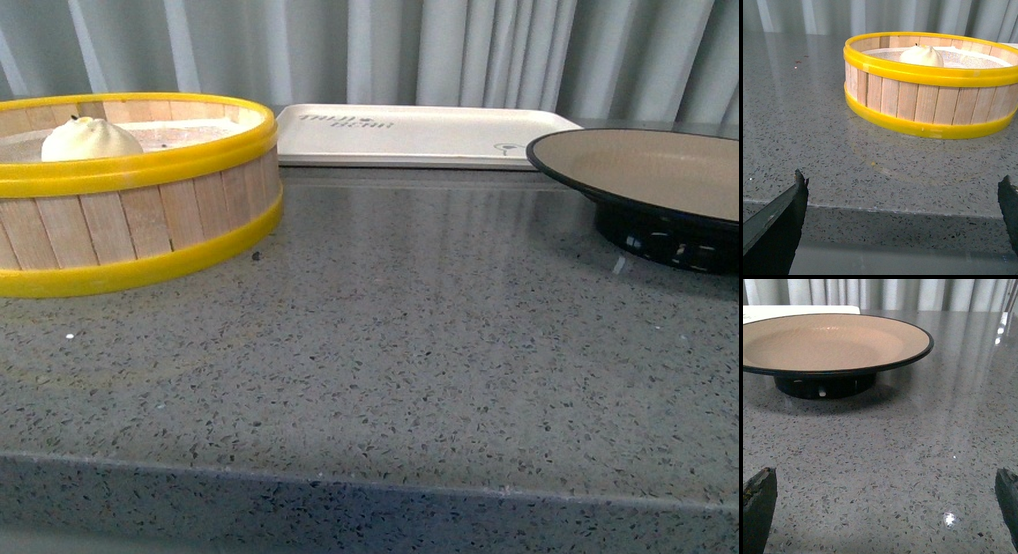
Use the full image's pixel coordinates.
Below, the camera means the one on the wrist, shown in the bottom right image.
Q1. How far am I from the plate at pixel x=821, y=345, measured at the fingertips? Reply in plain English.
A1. My estimate: 10.7 in.

